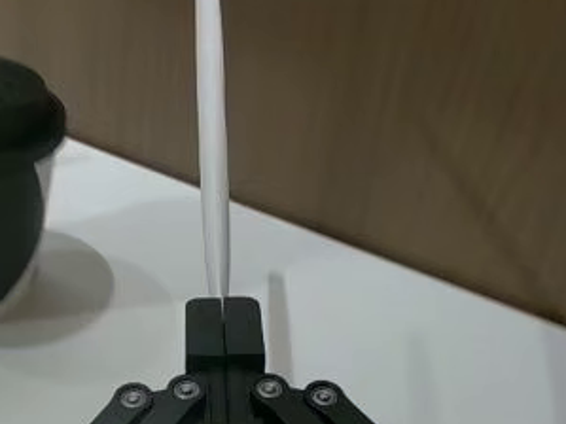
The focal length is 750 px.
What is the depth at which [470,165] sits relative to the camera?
40.0cm

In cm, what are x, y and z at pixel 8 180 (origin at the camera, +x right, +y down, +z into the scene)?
(-11.1, -1.2, 28.9)

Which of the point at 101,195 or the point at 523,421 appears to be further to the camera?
the point at 101,195

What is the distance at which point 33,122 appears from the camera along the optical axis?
296 mm

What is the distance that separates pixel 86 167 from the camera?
1.554 ft

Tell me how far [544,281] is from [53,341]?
0.251 meters

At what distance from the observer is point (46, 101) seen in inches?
12.11

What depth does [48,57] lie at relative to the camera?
482 mm

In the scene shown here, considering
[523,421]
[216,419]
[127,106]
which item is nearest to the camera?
[216,419]

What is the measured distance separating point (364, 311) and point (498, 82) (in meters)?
0.132

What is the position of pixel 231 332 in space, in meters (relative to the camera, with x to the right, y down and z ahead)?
(-0.011, 0.026, 0.163)

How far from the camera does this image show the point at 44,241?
0.397 m

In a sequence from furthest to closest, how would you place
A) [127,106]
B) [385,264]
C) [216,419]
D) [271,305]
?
1. [127,106]
2. [385,264]
3. [271,305]
4. [216,419]

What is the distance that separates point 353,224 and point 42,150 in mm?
205

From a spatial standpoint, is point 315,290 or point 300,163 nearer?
point 315,290

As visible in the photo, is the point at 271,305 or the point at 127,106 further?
the point at 127,106

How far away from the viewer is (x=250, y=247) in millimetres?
429

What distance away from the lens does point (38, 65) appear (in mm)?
488

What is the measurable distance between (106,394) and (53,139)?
11.1 centimetres

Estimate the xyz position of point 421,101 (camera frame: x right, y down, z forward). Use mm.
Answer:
(70, -58, 395)

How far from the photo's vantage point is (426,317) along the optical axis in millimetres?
405

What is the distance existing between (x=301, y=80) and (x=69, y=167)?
0.165 metres

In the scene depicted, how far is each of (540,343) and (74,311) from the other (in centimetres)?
23.3
